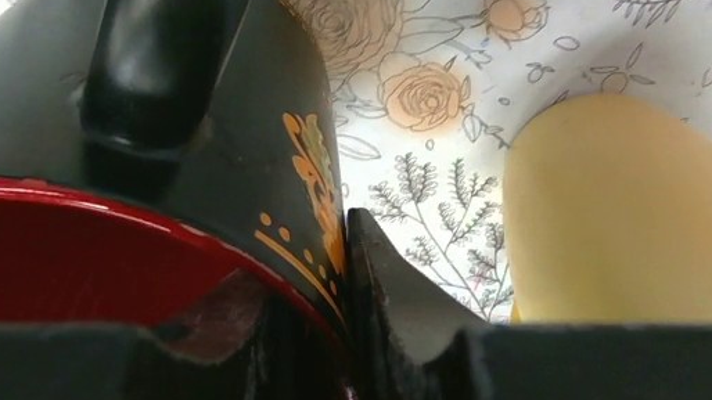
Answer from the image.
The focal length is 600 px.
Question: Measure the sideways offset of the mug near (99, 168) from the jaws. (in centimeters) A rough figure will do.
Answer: Left: 3 centimeters.

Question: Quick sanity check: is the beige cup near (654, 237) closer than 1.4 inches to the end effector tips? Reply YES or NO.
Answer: NO.

